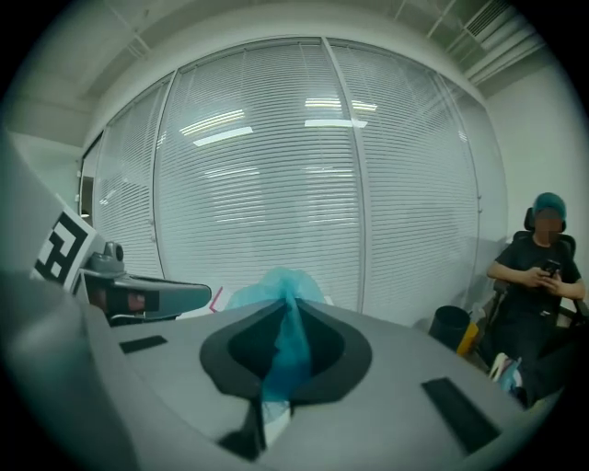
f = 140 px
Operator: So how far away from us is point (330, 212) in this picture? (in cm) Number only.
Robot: 56.8
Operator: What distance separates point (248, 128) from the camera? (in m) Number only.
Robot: 0.518
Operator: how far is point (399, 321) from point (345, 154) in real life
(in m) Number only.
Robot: 0.980
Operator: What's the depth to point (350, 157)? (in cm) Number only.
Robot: 53.4
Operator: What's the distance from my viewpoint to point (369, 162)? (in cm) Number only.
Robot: 52.6
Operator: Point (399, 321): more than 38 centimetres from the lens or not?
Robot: Yep.
